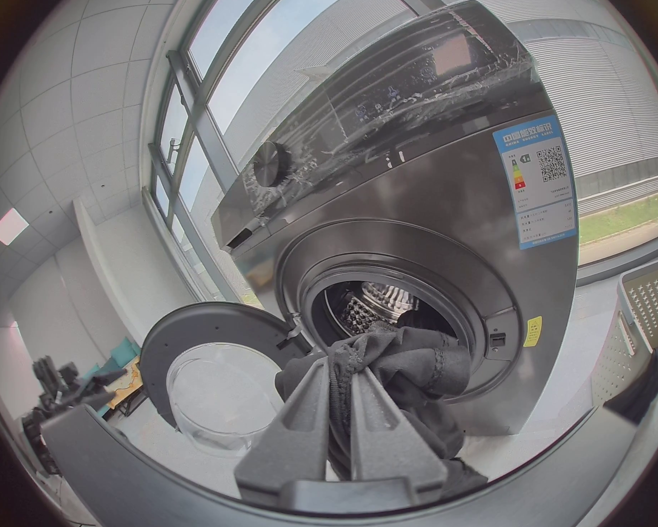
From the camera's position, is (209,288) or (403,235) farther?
(209,288)

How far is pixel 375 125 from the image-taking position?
0.138m

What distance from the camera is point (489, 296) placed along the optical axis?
170 millimetres

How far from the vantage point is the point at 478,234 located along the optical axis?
0.146 metres

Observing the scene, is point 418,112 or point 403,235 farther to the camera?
point 403,235

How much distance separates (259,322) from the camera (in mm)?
380

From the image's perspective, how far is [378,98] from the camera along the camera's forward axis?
0.127 meters

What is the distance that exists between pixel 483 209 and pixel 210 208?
2.184m

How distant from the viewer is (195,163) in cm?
154.8

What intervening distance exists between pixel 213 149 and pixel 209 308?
1365 mm

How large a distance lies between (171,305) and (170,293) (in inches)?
8.89

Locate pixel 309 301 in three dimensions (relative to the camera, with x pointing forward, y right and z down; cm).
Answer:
(34.9, -3.7, 7.2)

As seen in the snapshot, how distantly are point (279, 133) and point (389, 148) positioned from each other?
0.144 metres

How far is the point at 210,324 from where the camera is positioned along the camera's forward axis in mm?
342

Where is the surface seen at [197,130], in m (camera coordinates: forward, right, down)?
(1.049, -1.016, -1.007)

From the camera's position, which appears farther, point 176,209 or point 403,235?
point 176,209

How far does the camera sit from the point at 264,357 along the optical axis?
1.270ft

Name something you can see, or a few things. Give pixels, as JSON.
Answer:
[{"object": "dark cloth", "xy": [649, 373]}]
